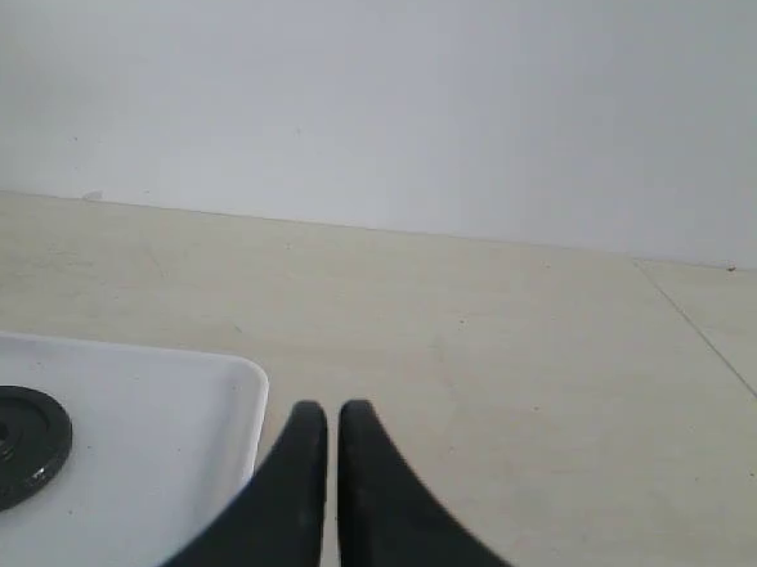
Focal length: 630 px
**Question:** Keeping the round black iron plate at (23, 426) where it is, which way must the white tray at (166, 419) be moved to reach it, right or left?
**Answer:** Left.

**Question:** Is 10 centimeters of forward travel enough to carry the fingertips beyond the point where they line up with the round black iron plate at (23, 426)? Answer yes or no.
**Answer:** No.

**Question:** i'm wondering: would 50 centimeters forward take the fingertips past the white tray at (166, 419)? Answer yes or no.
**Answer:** Yes.

